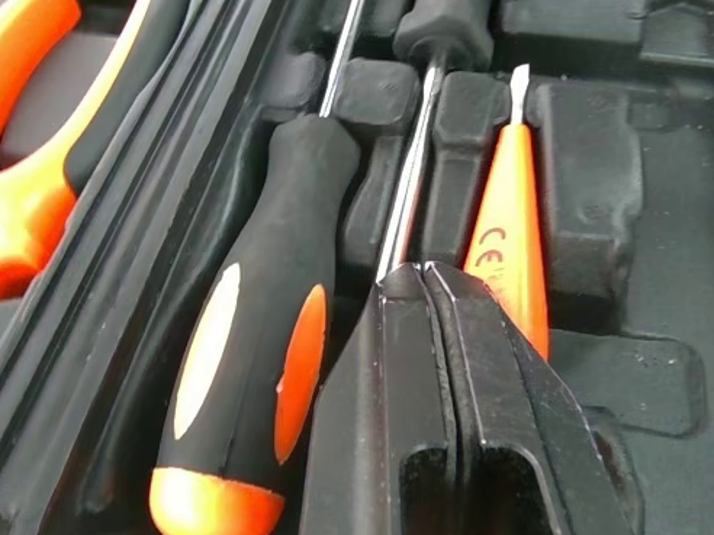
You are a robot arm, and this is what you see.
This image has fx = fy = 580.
Give me the range from the camera to the spot at (225, 400). 9.4 cm.
Please compute the straight-line distance between the black tool case at (697, 384) and the spot at (118, 312). 11.1 cm.
Farther one, the black tool case at (697, 384) or the spot at (669, 64)? The spot at (669, 64).
what is distance of the spot at (238, 244) to the camera 11.2 cm.
In this picture, how far from the camera is the slim red-orange screwdriver at (504, 232)? 11.1 cm.
the depth at the spot at (118, 312)? 10.3 cm.
Estimate the camera's range to the spot at (642, 434). 10.7 cm.
Say how far the slim red-orange screwdriver at (504, 232) is from the spot at (189, 270). 6.1 cm.
